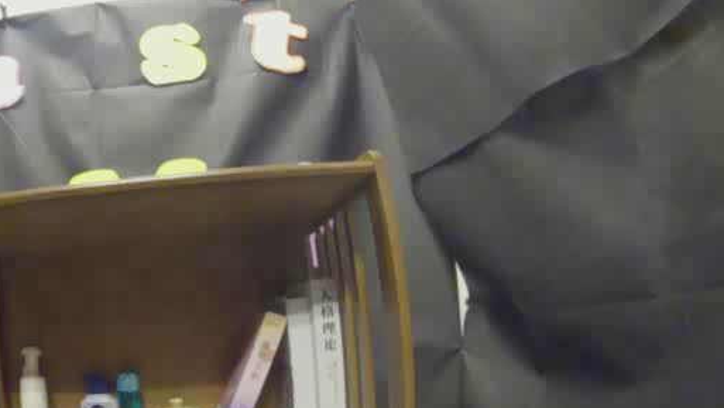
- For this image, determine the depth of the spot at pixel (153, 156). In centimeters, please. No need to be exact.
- around 104 centimeters
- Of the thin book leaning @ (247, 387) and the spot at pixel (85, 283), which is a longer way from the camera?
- the spot at pixel (85, 283)
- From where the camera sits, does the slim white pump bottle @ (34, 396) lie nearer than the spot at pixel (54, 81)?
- yep
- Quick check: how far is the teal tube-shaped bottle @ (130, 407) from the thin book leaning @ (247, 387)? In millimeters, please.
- around 227 millimeters
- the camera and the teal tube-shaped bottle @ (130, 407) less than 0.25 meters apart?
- nope
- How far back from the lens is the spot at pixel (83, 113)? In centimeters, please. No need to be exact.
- around 100 centimeters
